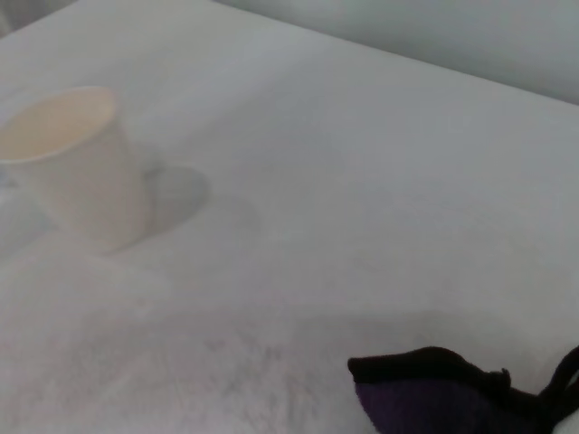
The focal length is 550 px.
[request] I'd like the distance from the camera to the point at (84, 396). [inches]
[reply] Roughly 11.2 inches.
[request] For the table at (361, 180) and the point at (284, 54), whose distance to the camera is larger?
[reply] The point at (284, 54).
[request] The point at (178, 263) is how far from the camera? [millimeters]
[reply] Roughly 334 millimeters.
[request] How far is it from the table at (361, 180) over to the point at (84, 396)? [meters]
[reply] Roughly 0.202 meters.
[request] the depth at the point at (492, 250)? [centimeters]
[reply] Roughly 29.8 centimeters.
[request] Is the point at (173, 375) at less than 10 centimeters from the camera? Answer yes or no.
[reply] No.
